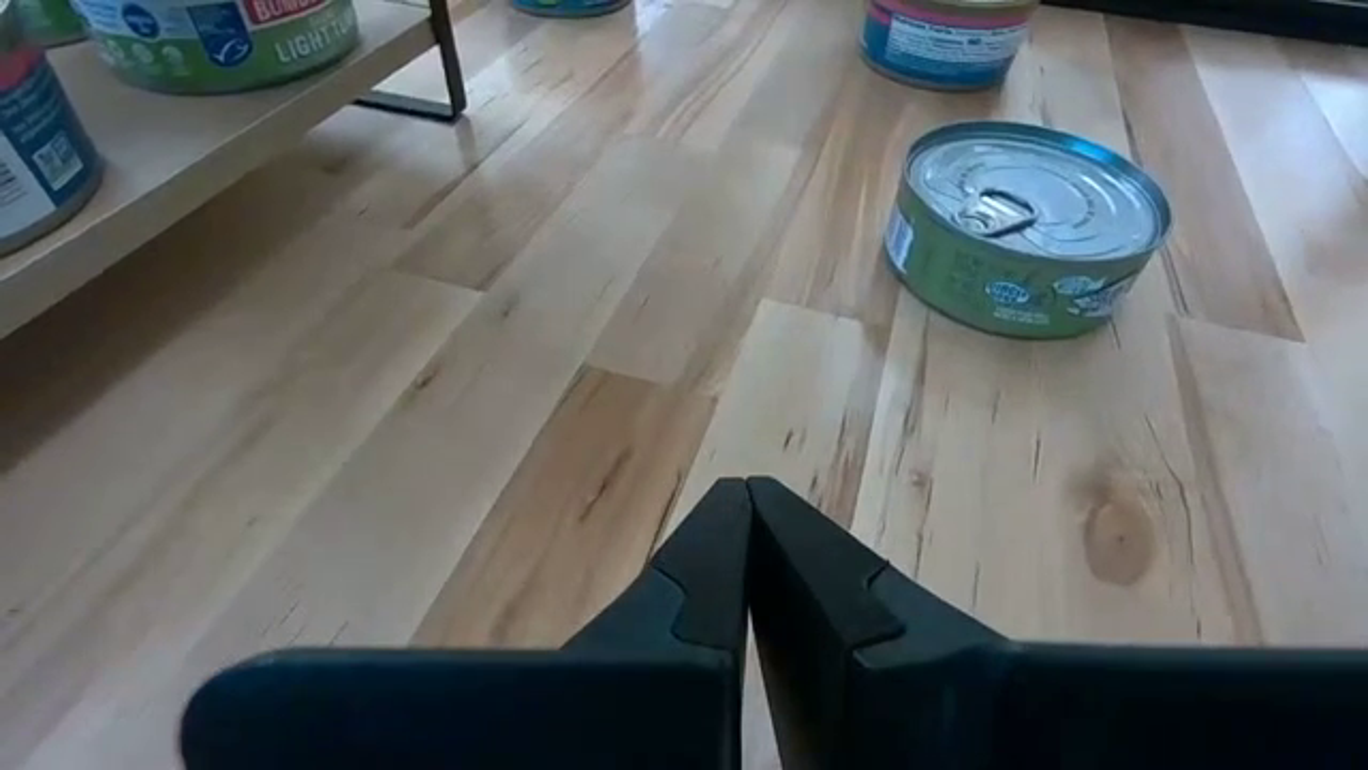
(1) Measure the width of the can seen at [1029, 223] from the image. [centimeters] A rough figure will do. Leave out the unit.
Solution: 7
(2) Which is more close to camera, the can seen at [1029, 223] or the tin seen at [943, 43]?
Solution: can
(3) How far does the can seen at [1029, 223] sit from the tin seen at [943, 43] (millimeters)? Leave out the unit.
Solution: 163
